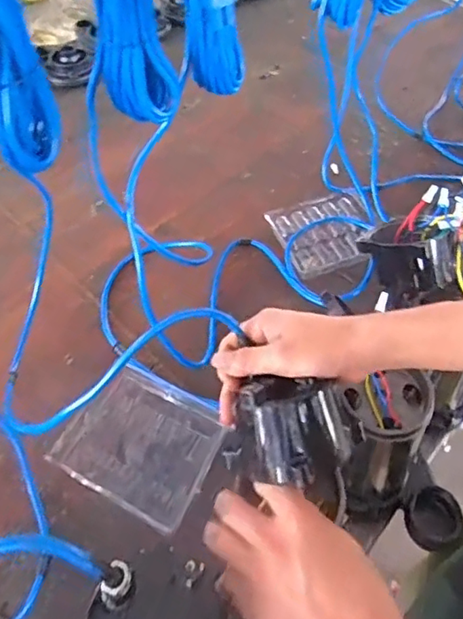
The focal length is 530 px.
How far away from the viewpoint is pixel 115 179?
1083mm

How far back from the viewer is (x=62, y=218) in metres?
0.885

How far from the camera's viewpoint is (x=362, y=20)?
0.697m

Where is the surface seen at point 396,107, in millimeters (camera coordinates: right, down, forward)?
(398, -486, 1193)

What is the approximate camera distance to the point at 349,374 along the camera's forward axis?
1.484ft

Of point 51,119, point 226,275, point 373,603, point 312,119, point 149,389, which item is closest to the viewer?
point 373,603

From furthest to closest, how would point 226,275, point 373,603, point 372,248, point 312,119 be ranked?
point 312,119 → point 226,275 → point 372,248 → point 373,603

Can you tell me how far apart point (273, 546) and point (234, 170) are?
31.03 inches

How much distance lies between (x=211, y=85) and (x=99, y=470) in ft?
1.518

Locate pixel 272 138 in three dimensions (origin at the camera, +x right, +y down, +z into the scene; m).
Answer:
(0.089, -0.368, 1.086)

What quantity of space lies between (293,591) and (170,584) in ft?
0.264

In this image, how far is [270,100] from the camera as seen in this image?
1.143 metres

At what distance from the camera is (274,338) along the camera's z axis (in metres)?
0.469

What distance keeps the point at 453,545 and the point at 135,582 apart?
342mm

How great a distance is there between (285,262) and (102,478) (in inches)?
15.25

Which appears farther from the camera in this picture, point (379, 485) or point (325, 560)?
point (379, 485)

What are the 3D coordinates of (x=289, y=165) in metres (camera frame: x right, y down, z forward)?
(0.118, -0.296, 1.043)

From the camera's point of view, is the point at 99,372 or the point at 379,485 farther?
the point at 99,372

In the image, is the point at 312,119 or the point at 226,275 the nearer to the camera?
the point at 226,275

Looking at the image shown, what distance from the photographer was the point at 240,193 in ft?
3.123

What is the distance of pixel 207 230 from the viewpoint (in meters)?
0.882

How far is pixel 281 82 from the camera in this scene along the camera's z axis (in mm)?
1165

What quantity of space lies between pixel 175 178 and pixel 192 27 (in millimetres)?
543
